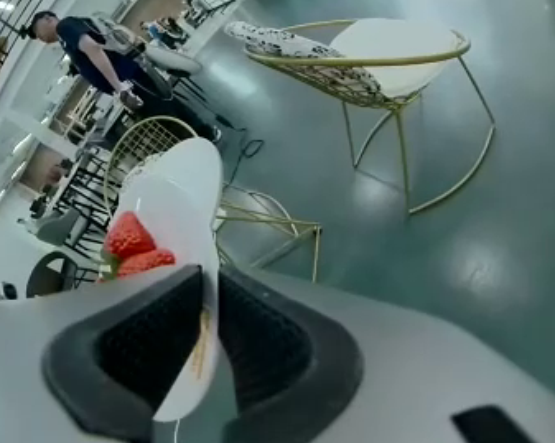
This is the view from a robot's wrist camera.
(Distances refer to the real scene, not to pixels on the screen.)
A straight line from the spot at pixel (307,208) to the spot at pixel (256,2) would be 3.9 metres long.
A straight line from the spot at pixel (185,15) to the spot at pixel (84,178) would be 4.7 metres long.
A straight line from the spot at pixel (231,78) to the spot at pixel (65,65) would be 4.1 metres long.
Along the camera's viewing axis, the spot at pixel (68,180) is 2.1 metres out.
